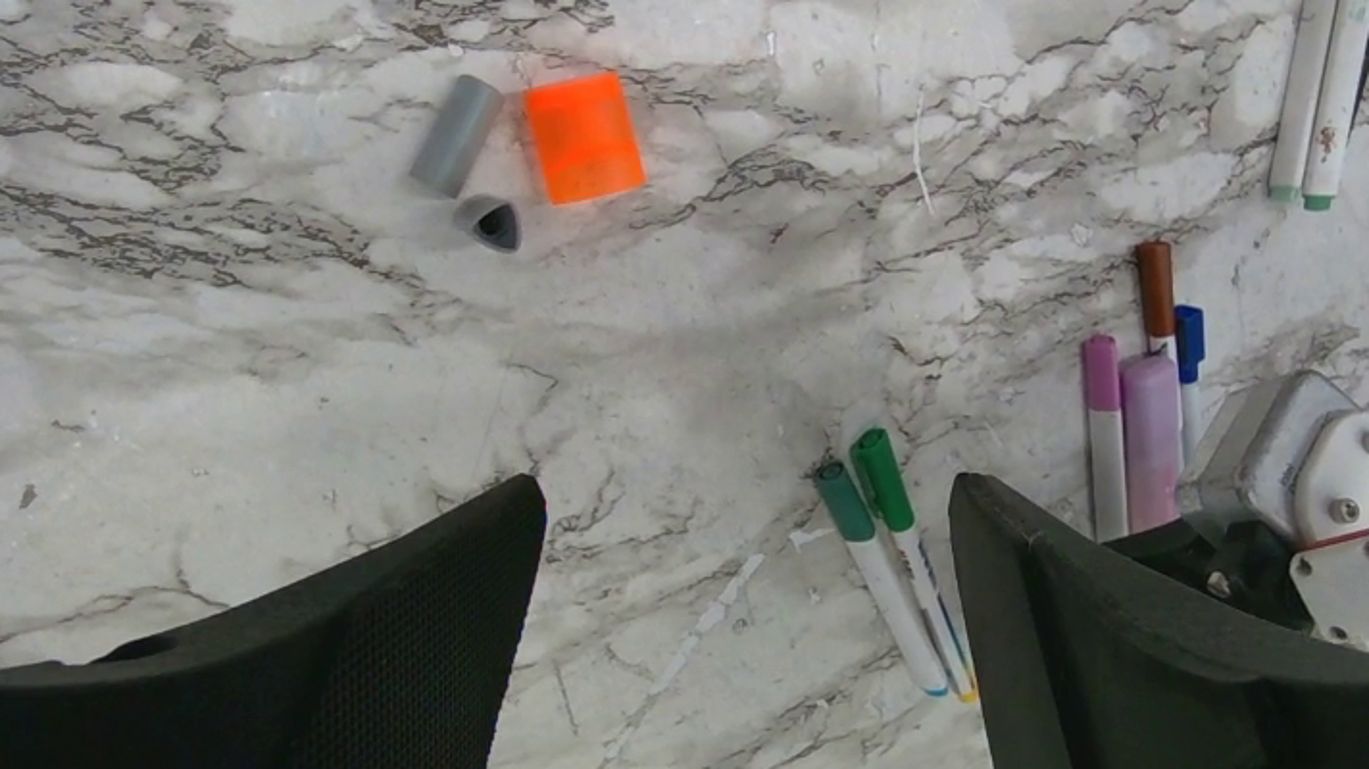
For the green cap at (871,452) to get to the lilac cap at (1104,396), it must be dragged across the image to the right.
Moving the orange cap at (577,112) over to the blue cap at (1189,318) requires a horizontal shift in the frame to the right.
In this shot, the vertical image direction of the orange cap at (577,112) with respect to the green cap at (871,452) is up.
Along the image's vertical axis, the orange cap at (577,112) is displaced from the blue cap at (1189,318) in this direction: up.
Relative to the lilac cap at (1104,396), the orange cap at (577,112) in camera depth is closer.
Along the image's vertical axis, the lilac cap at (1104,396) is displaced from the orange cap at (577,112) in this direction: down.
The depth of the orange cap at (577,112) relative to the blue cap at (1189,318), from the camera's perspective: closer.
